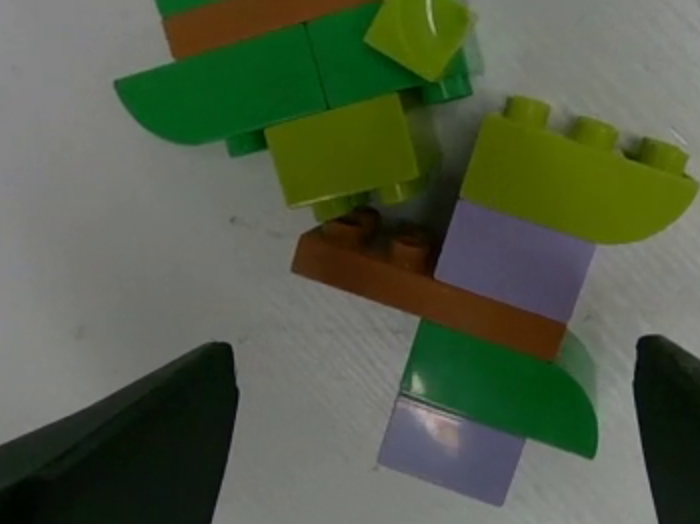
1. If the purple brick located at 465,457 should be pushed away from the green brick located at 239,89, do the fingers go on its left or right side in the camera image?
left
2. If some code reports x(the purple brick located at 465,457) < x(the green brick located at 239,89) for this photo, which way across the image, left or right, does its x-axis run?
left
